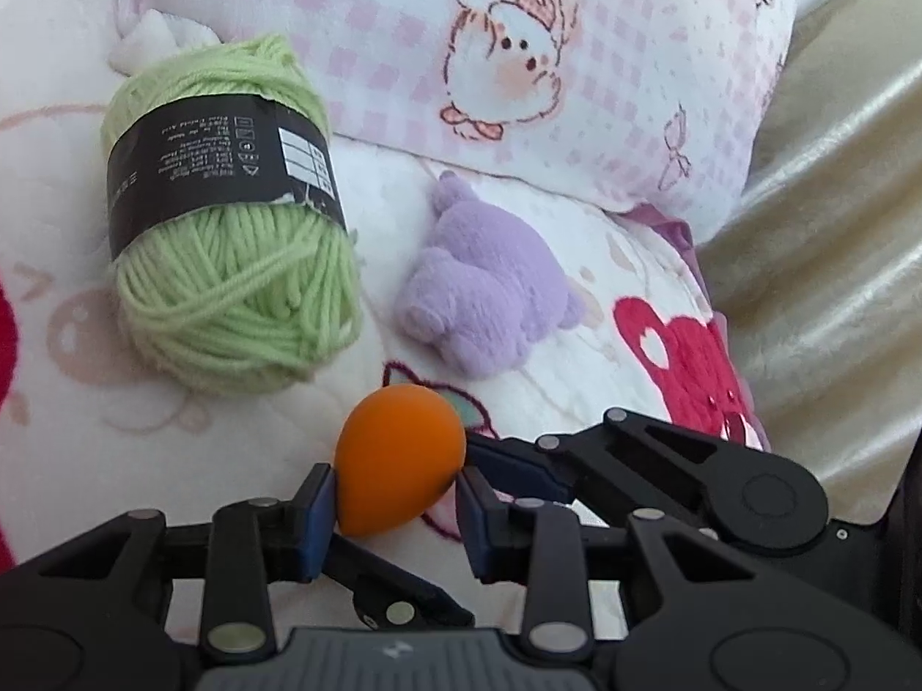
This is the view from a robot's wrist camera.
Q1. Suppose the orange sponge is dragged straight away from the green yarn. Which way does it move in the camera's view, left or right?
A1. right

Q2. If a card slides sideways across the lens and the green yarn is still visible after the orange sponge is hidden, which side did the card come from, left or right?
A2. right

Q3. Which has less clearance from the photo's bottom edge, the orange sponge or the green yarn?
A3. the orange sponge

